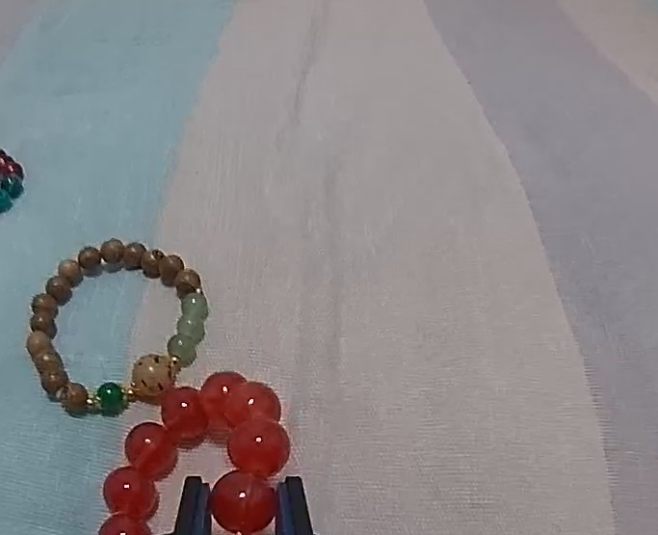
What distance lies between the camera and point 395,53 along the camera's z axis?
1.149 ft

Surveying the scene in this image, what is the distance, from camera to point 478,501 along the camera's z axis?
14.5 cm

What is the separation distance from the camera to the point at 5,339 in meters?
0.169

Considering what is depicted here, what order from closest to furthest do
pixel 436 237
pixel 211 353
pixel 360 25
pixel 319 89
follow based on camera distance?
pixel 211 353 < pixel 436 237 < pixel 319 89 < pixel 360 25

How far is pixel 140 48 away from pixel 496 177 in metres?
0.229

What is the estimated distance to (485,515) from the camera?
142 mm

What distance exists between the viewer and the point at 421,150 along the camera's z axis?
0.260 m

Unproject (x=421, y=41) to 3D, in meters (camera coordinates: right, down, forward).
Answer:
(0.064, -0.150, 0.373)

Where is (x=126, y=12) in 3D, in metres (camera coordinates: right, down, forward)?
(-0.142, -0.194, 0.395)

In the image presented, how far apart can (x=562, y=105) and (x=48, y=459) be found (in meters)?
0.314

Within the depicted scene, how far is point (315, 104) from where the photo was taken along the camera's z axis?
0.940ft

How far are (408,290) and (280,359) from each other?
0.051 m

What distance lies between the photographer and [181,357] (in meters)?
0.164

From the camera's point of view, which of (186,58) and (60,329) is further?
(186,58)

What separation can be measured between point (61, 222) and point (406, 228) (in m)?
0.130

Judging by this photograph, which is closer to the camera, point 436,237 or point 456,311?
point 456,311

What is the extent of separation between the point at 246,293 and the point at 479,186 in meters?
0.113

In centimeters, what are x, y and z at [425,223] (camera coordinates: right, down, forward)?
(3.6, -1.7, 22.1)

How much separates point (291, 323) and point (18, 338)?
0.088m

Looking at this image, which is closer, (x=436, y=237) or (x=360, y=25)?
(x=436, y=237)

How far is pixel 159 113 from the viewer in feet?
0.899

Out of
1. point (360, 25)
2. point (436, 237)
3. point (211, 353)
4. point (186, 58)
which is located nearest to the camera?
point (211, 353)

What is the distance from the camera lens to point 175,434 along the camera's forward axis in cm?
14.6
